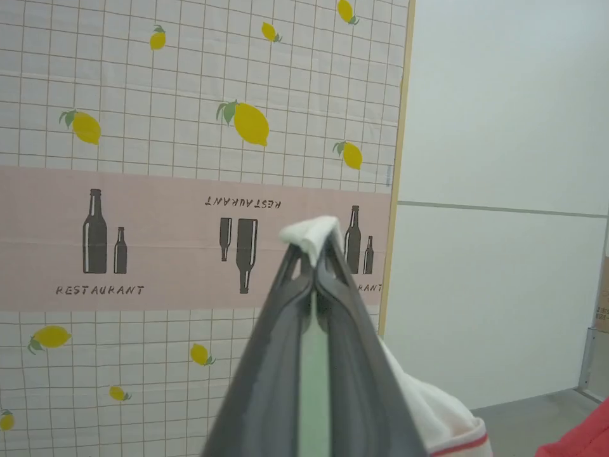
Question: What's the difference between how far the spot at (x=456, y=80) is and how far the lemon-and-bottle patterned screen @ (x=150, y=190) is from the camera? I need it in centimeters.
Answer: about 39.0 centimeters

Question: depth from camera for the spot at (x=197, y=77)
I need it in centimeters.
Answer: about 63.7 centimeters

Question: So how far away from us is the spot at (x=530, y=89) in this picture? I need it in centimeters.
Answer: about 113.5 centimeters

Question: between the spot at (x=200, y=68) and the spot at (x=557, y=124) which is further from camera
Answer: the spot at (x=557, y=124)

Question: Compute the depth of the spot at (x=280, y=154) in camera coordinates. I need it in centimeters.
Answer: about 71.4 centimeters

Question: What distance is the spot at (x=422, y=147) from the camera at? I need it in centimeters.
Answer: about 103.2 centimeters

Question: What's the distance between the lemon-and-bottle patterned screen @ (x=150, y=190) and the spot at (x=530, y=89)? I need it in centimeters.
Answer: about 135.8 centimeters

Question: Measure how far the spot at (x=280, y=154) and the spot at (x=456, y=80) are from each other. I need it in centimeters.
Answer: about 74.2 centimeters

